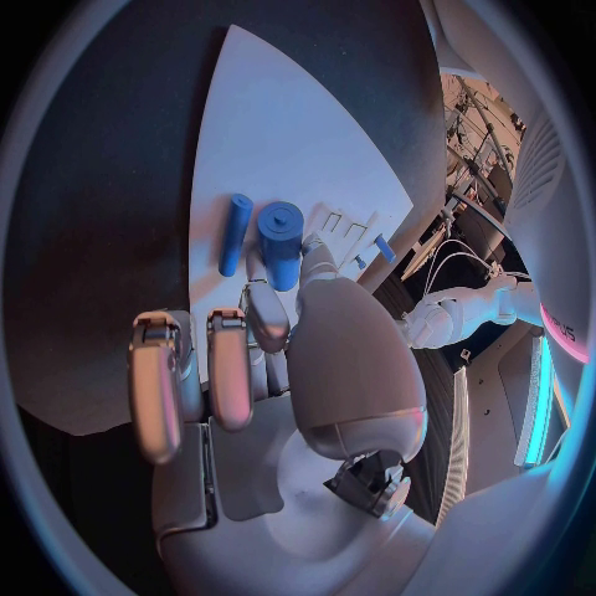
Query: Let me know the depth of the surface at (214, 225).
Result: Roughly 101 mm.
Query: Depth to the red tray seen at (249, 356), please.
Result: No red tray in this image.
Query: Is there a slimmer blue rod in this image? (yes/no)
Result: Yes.
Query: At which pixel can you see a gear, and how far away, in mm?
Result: Not in view.
